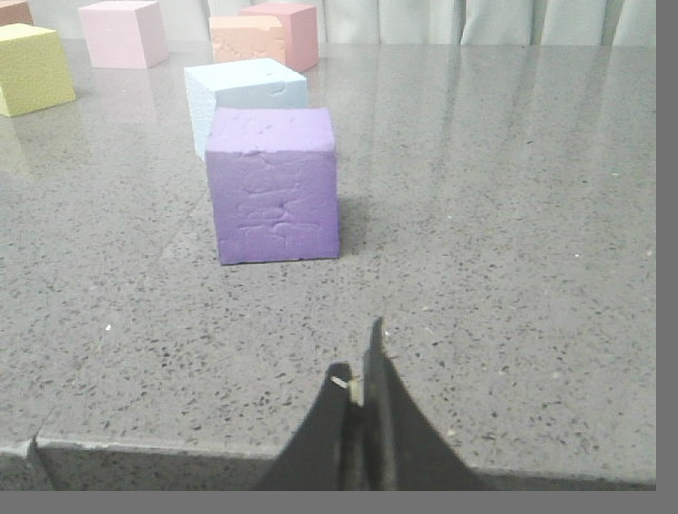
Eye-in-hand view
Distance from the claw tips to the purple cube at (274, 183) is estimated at fifteen centimetres.
